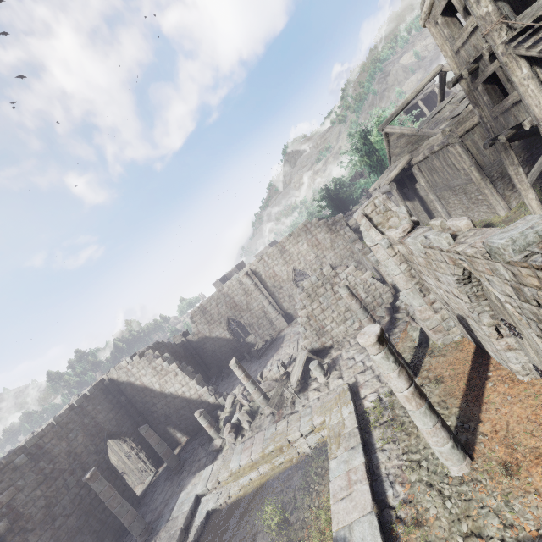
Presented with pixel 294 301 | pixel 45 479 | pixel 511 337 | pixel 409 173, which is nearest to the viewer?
pixel 511 337

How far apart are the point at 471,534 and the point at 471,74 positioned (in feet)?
44.3

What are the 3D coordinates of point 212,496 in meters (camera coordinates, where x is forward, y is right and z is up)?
(12.08, -2.59, -10.06)

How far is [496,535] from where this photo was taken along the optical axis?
484 centimetres

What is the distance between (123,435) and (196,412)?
6.50 meters

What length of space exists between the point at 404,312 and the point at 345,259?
38.5 ft

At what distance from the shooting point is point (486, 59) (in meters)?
9.38

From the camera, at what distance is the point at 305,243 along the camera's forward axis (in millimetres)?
24984

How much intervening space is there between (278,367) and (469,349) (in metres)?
10.8

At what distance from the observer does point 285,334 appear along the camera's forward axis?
2391 cm

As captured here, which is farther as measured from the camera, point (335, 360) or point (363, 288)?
point (363, 288)

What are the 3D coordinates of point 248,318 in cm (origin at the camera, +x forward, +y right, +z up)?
(2691, -223, -467)

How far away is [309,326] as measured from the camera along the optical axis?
1623 centimetres

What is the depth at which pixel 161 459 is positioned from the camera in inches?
720

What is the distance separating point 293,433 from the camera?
11078mm

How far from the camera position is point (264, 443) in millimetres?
11727

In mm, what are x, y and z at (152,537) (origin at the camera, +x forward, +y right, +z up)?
(12070, -5300, -11863)

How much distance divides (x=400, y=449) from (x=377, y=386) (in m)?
3.01

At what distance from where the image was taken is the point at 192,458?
1582 centimetres

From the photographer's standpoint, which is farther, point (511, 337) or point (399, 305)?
point (399, 305)

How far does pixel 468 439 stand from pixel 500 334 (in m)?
2.66

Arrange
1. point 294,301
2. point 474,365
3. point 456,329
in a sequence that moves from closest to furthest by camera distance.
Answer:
point 474,365, point 456,329, point 294,301

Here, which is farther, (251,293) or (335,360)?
(251,293)
